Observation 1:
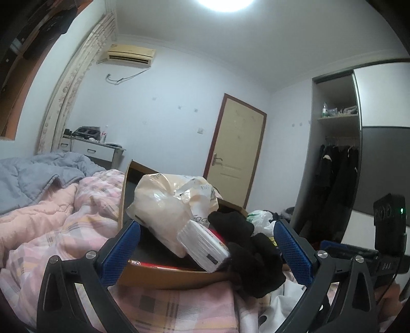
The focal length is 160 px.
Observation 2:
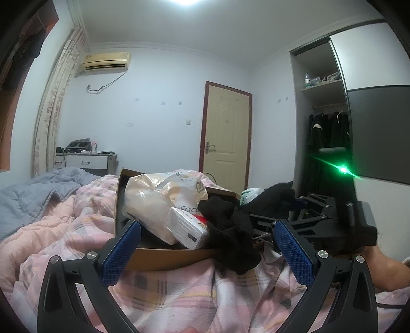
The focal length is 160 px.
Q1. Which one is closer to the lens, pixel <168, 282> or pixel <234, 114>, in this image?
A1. pixel <168, 282>

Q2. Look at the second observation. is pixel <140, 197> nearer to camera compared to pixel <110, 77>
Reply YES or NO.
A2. YES

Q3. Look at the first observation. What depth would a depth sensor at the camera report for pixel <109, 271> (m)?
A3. 0.06

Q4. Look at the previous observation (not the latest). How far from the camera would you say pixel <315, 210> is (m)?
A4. 1.08

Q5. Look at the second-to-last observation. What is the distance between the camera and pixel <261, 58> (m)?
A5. 1.87

